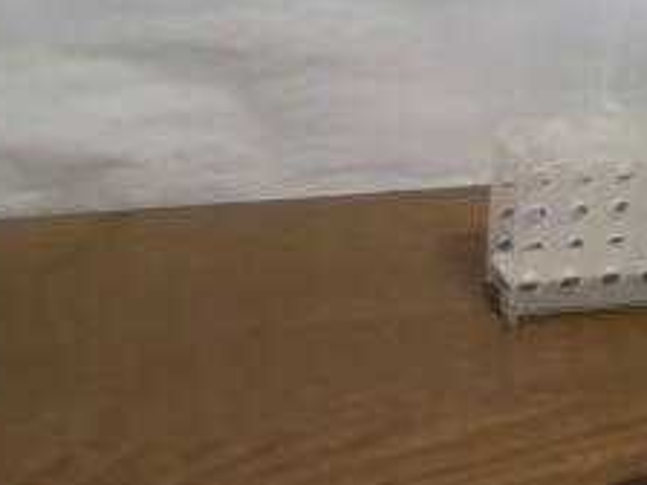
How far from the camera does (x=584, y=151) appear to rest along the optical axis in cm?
46.7

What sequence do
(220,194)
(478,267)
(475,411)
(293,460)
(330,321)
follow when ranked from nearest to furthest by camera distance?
(293,460), (475,411), (330,321), (478,267), (220,194)

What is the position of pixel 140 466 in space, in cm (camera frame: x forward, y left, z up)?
(39.1, 7.7, -9.5)

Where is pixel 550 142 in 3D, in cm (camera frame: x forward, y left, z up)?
(47.7, -11.6, 5.0)

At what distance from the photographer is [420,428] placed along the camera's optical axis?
40.9 centimetres

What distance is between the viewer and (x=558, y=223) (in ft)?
1.55

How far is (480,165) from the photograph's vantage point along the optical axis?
0.65 metres

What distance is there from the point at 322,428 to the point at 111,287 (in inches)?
7.17

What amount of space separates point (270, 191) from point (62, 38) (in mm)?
163

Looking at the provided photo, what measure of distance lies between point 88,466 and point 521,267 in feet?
0.77

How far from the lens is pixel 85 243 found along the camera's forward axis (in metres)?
0.59

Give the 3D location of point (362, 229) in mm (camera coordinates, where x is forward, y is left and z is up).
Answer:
(596, -25, 7)

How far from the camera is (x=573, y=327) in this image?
1.590 ft

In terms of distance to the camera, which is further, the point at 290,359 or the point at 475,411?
the point at 290,359

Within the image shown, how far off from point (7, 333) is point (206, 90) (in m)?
0.21

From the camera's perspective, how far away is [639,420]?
0.41 m

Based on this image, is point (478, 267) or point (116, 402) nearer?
point (116, 402)

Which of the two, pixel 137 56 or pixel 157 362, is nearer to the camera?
pixel 157 362

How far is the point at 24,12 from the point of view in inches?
22.52

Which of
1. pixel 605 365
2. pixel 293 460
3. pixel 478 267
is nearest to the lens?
pixel 293 460

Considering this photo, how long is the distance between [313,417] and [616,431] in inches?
5.32

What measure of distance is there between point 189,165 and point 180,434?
258 millimetres

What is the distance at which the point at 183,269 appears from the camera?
552 mm
